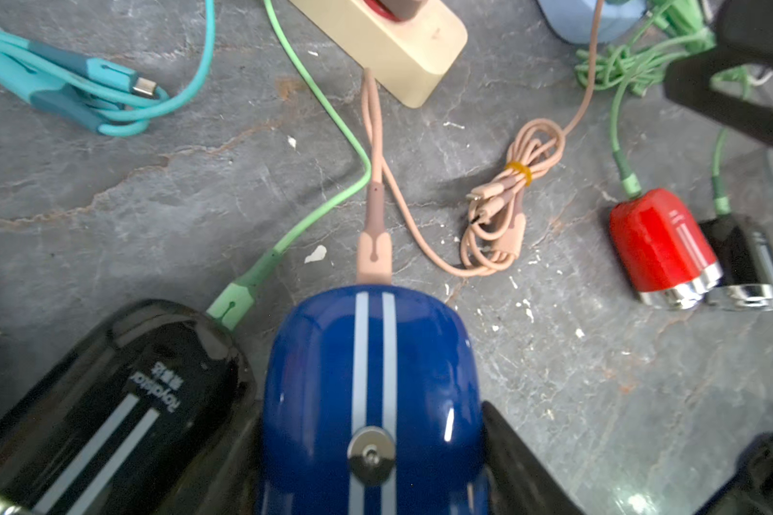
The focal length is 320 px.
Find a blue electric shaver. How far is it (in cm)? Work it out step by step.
Position in the image: (371, 367)
Edge pixels: (264, 399), (479, 399)
Apparent size = 479 - 264 = 215 px
Physical size ≈ 5.2 cm
Depth = focal length · physical size / apparent size = 320 · 5.2 / 215 = 7.7 cm
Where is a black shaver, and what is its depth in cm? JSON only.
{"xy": [112, 397], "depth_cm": 9.0}
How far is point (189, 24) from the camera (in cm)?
15.7
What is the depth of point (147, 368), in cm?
9.5
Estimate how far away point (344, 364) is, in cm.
7.4
